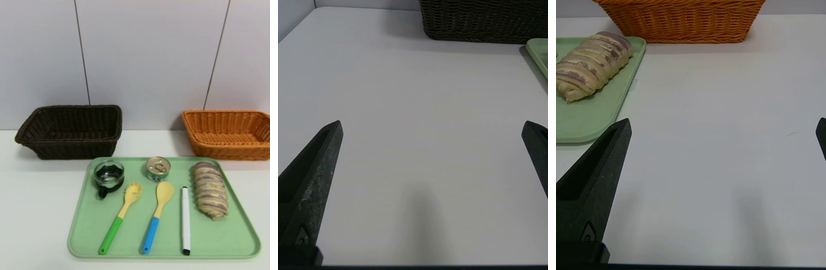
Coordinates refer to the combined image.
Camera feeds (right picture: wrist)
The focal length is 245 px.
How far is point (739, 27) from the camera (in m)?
0.43
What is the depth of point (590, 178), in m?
0.09
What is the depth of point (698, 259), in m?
0.17
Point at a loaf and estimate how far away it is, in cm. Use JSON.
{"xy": [589, 65], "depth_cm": 30.9}
